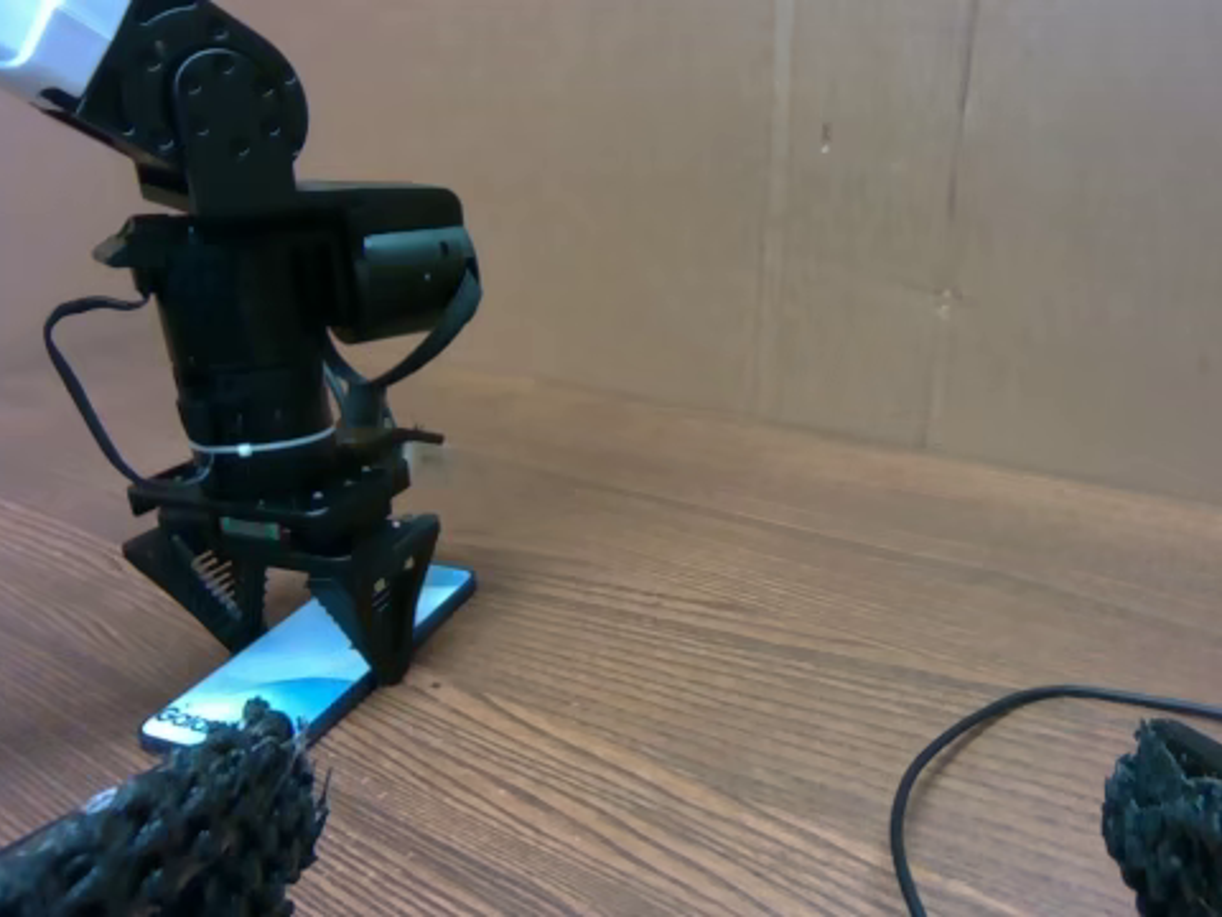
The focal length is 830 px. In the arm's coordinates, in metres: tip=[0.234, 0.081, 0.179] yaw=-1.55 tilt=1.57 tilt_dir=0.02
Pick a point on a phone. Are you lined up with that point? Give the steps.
Phone: at (281, 676)
Where the gripper would land if lowered straight down: below the image
Gap right in the image ≈ -0.210 m
Gap up in the image ≈ 0.231 m
Image right, in the arm's axes = (cos(yaw), sin(yaw)) = (cos(-1.55), sin(-1.55)) = (0.021, -1.000)
Image up, in the arm's axes = (-sin(yaw), cos(yaw)) = (1.000, 0.021)
Move = gap right × image right + gap up × image up = -0.210 × (0.021, -1.000) + 0.231 × (1.000, 0.021) = (0.227, 0.215) m
Goal = tip + move = (0.234, 0.081) + (0.227, 0.215) = (0.461, 0.296) m
Distance to move = √(0.227² + 0.215²) = 0.313 m
Lined up (within 0.02 m)? 0.313 ≥ 0.02, so no
